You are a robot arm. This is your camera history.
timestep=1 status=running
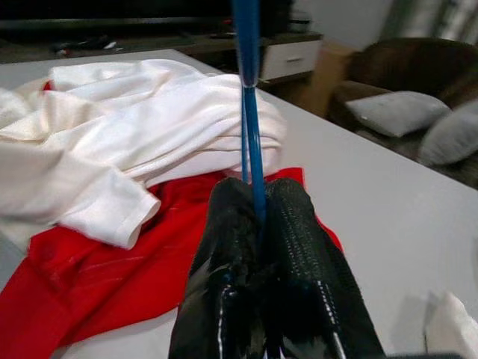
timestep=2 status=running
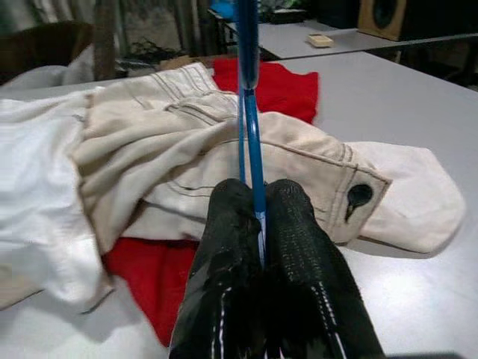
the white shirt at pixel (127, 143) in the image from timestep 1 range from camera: 26 centimetres
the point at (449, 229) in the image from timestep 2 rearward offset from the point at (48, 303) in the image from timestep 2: 5 centimetres
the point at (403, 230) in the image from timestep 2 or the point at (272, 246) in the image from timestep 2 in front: the point at (272, 246) in the image from timestep 2
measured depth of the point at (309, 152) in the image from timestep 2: 20 centimetres
